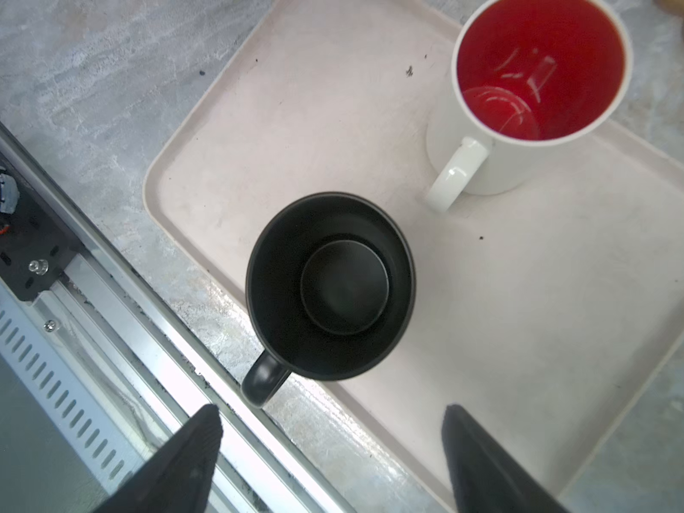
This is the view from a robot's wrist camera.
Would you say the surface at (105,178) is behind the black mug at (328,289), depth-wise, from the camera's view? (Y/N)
Y
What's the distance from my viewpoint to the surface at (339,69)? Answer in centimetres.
24.7 cm
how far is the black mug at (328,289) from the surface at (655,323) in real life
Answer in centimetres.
22.5 cm
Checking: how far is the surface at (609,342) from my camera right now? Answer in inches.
8.1 in
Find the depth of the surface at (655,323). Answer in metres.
0.204 m
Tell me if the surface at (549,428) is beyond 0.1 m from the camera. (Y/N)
Y
